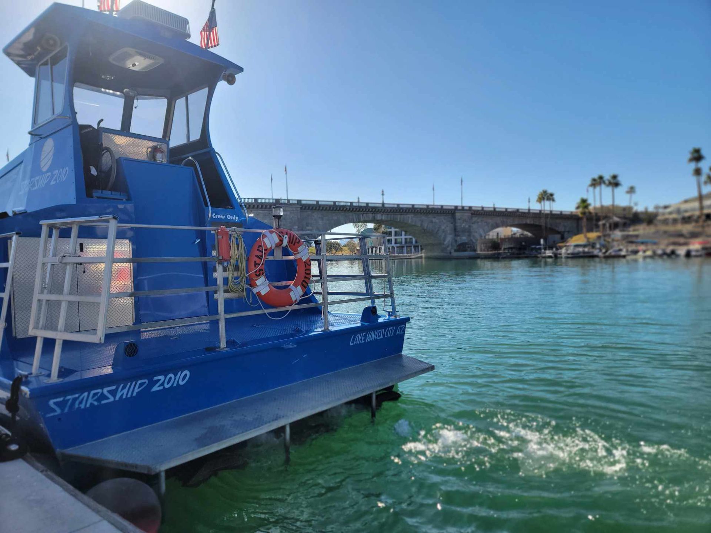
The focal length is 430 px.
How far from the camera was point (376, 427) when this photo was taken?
529cm

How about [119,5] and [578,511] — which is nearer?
[578,511]

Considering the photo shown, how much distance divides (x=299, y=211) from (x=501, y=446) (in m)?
50.3

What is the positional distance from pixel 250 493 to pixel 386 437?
171 cm

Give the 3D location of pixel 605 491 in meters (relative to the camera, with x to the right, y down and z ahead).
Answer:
(2.17, 1.95, 3.72)

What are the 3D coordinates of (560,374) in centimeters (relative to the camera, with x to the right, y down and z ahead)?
(341, 180, 716)

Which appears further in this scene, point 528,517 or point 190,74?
point 190,74

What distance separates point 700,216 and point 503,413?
4088 mm

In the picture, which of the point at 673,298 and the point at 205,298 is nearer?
the point at 205,298

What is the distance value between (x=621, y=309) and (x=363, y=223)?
4903 centimetres

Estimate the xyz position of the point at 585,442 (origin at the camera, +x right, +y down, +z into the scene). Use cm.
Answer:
(249, 191, 466)

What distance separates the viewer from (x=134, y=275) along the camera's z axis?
17.0ft

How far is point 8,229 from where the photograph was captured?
17.6 feet

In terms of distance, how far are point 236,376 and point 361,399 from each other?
1892 millimetres

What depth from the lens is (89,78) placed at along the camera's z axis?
19.5ft

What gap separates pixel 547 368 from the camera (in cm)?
757

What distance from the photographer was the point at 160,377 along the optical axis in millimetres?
3846

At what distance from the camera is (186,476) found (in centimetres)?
405

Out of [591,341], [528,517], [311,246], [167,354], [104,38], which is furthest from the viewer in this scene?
[591,341]

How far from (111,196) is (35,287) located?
1.98 meters

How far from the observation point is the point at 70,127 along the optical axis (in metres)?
5.15

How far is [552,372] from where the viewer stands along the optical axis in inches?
288

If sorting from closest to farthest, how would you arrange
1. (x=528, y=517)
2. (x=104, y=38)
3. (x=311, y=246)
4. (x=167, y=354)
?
1. (x=528, y=517)
2. (x=167, y=354)
3. (x=104, y=38)
4. (x=311, y=246)
